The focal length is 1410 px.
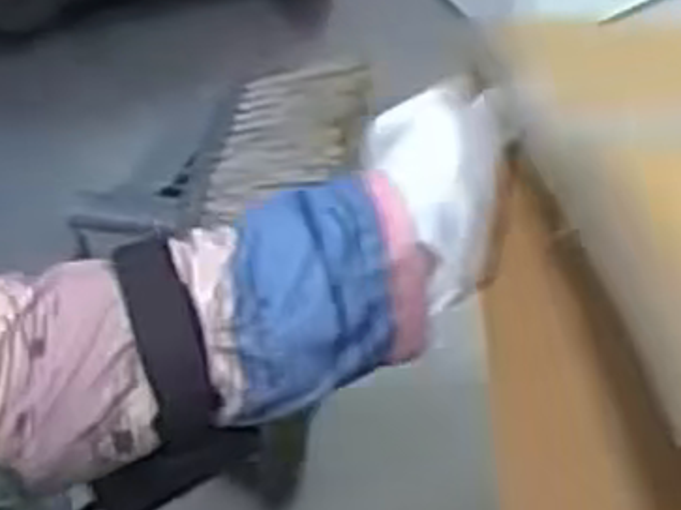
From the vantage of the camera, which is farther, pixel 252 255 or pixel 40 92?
pixel 40 92

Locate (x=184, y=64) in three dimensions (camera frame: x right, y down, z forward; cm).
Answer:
(-11.5, -14.1, 104.0)

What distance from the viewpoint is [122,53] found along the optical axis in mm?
1053

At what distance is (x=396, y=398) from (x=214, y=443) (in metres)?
0.314

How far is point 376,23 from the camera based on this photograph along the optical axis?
1.071 m

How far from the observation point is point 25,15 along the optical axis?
39.11 inches

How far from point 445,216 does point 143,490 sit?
0.163 metres

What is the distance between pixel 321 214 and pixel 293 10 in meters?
0.552

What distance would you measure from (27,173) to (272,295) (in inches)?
18.69

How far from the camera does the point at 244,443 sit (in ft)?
1.880

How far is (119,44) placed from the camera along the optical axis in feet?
3.464

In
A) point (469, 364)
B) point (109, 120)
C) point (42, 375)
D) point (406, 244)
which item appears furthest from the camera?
point (109, 120)

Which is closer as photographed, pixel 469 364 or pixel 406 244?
pixel 406 244

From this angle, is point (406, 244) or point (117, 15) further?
point (117, 15)

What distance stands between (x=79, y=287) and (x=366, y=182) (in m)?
0.121

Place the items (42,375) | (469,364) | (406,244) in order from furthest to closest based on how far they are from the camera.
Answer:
1. (469,364)
2. (406,244)
3. (42,375)

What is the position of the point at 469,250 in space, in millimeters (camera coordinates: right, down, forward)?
(53, -2, 582)

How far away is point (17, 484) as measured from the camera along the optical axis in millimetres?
505

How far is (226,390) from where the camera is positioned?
0.542 m

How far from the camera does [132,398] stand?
1.701 feet

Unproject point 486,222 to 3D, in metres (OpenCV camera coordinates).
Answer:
(0.060, -0.014, 0.581)

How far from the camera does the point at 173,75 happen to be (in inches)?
40.74
